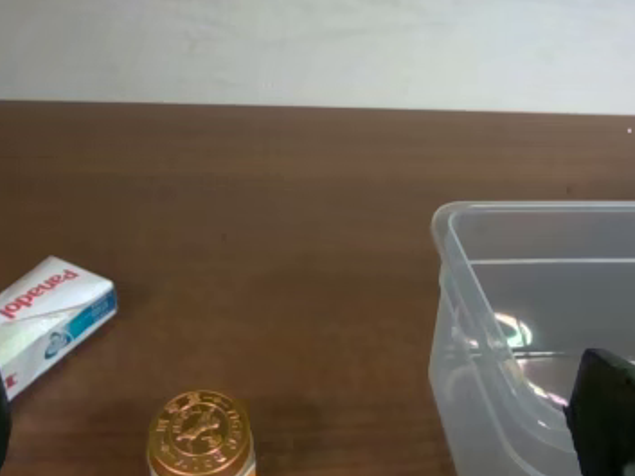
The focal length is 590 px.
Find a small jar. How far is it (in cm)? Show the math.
Position in the image: (204, 464)
Endpoints: (148, 444), (252, 444)
Size in pixels = 252 - 148 = 104 px
Physical size ~ 4.0 cm
Distance = focal length * physical size / size in pixels = 590 * 4.0 / 104 = 22.7 cm
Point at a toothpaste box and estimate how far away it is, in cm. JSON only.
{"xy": [51, 309], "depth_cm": 31.1}
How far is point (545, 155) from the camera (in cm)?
56.6
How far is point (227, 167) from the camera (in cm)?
51.8
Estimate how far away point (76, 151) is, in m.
0.534
